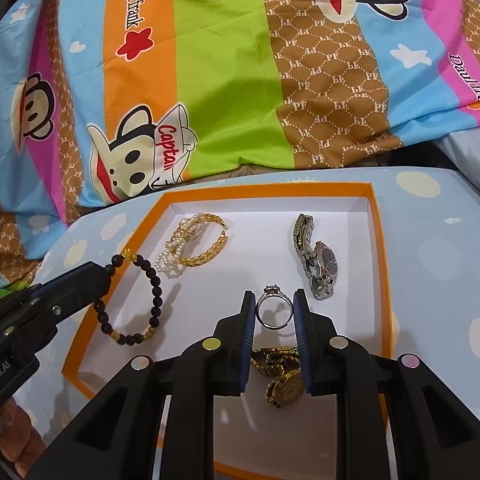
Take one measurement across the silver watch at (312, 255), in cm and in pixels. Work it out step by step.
Physical size ≈ 2.3 cm
Opposite edges: (301, 260), (331, 249)
Size in pixels = √((331 - 301)² + (260 - 249)²) = 32 px
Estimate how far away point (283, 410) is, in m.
0.11
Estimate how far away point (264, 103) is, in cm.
27.9
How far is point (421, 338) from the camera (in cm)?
11.6
